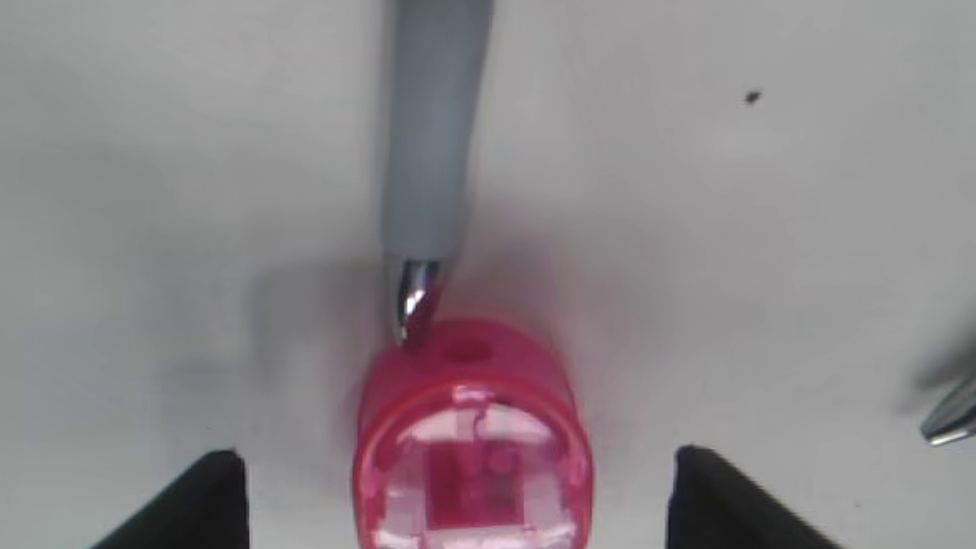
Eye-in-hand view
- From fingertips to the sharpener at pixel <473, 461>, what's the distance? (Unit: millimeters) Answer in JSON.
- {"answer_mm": 9}
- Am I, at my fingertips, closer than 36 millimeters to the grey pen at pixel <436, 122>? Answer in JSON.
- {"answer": false}
